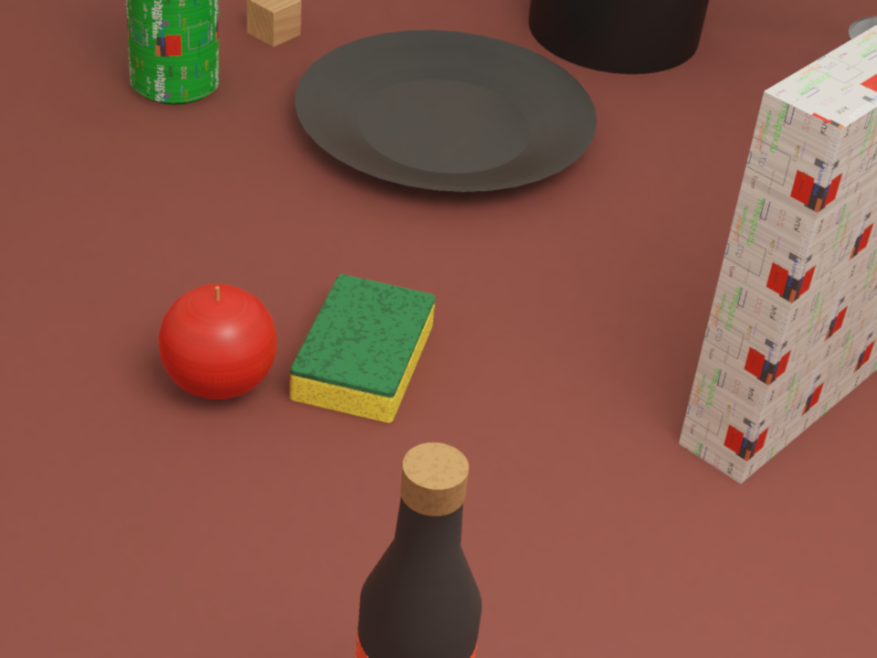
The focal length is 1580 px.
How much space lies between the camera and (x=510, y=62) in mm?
1422

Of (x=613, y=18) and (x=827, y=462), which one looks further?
(x=613, y=18)

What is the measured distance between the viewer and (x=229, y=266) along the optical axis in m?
1.19

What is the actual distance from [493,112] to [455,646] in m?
0.71

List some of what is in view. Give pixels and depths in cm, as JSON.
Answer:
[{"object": "cube", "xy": [274, 20], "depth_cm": 142.7}, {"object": "sponge", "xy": [363, 348], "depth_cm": 108.1}]

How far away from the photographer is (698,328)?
1.18 m

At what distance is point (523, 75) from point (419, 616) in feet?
2.51

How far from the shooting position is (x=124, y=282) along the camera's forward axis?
1.16m

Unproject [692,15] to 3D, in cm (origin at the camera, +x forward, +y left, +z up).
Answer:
(144.4, -23.3, 28.7)

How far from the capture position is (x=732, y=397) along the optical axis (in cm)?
102.0

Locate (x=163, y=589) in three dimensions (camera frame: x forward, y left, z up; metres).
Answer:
(0.943, 0.164, -0.155)

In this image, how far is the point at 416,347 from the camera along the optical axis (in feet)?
3.60

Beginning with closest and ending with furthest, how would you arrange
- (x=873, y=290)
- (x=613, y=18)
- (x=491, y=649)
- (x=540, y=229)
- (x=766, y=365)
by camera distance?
(x=491, y=649)
(x=766, y=365)
(x=873, y=290)
(x=540, y=229)
(x=613, y=18)

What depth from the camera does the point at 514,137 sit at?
135.0 centimetres

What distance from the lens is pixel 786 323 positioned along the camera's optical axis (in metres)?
0.96

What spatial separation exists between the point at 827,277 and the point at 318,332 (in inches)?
13.59

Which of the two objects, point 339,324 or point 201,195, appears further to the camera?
point 201,195

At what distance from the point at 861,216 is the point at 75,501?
1.705 ft
